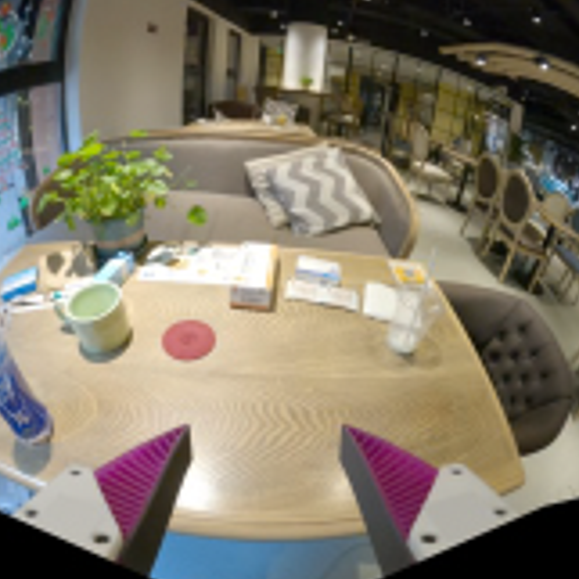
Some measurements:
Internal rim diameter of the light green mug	0.093 m
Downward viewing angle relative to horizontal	37 deg
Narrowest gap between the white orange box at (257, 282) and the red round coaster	0.062 m
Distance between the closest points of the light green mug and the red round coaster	0.058 m
